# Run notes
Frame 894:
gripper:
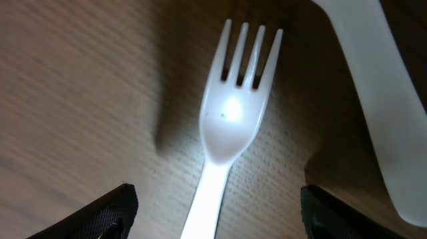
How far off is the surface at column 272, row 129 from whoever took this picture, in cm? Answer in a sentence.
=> The distance from the camera to the surface at column 272, row 129 is 9.4 centimetres.
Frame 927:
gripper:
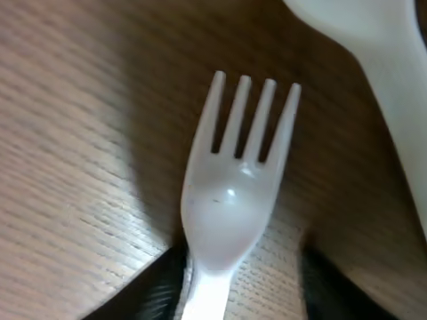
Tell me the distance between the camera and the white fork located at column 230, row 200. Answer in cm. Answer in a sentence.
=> From the lens, the white fork located at column 230, row 200 is about 7.7 centimetres away.
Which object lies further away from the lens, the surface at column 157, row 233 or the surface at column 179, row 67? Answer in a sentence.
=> In terms of distance to the camera, between the surface at column 157, row 233 and the surface at column 179, row 67 the larger belongs to the surface at column 157, row 233.
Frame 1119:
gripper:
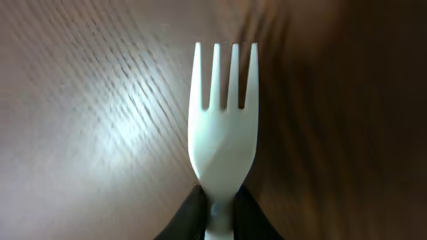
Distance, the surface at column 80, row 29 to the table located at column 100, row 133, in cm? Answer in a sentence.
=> The straight-line distance between the surface at column 80, row 29 and the table located at column 100, row 133 is 5.2 centimetres.
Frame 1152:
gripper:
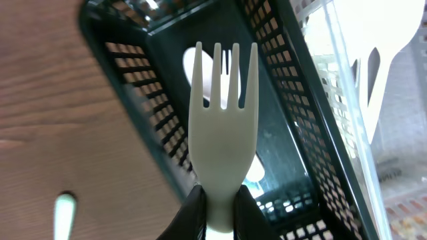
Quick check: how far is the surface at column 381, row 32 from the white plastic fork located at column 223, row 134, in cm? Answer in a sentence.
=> Taking depth into account, the surface at column 381, row 32 and the white plastic fork located at column 223, row 134 are 22.6 centimetres apart.
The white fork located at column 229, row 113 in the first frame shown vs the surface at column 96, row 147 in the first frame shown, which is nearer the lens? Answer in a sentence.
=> Depth-wise, of the white fork located at column 229, row 113 in the first frame shown and the surface at column 96, row 147 in the first frame shown, the nearer is the white fork located at column 229, row 113 in the first frame shown.
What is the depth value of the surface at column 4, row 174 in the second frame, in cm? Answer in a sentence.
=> Along the camera's viewing axis, the surface at column 4, row 174 in the second frame is 8.8 centimetres out.
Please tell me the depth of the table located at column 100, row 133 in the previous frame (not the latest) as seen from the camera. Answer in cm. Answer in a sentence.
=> The camera is separated from the table located at column 100, row 133 in the previous frame (not the latest) by 11.6 centimetres.
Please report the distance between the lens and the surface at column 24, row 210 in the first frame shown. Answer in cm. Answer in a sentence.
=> The surface at column 24, row 210 in the first frame shown is at a depth of 16.4 centimetres.
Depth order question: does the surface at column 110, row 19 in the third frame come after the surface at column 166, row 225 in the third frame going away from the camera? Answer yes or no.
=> no
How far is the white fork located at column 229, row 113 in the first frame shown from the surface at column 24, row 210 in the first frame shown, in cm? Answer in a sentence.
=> Between the white fork located at column 229, row 113 in the first frame shown and the surface at column 24, row 210 in the first frame shown, the distance is 18.2 centimetres.
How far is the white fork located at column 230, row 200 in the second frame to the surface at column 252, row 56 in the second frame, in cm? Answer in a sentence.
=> The direct distance between the white fork located at column 230, row 200 in the second frame and the surface at column 252, row 56 in the second frame works out to 3.7 centimetres.
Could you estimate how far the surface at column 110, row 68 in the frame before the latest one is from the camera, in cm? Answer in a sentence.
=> Seen from the camera, the surface at column 110, row 68 in the frame before the latest one lies at a depth of 10.2 centimetres.
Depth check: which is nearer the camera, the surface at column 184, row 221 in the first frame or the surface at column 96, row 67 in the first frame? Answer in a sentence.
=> In the depth comparison of the surface at column 184, row 221 in the first frame and the surface at column 96, row 67 in the first frame, the closer one is the surface at column 96, row 67 in the first frame.
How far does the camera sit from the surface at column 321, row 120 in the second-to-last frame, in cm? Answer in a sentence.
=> The surface at column 321, row 120 in the second-to-last frame lies at roughly 10.4 centimetres from the camera.
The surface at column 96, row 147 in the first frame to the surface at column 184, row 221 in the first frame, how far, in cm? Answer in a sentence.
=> The Euclidean distance from the surface at column 96, row 147 in the first frame to the surface at column 184, row 221 in the first frame measures 6.8 centimetres.
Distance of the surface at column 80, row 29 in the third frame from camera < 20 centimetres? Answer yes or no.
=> yes
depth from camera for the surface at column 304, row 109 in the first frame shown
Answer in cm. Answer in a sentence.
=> The camera's distance to the surface at column 304, row 109 in the first frame shown comes out to 8.7 centimetres.
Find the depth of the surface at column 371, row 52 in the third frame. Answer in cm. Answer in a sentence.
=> The scene depth at the surface at column 371, row 52 in the third frame is 9.1 centimetres.
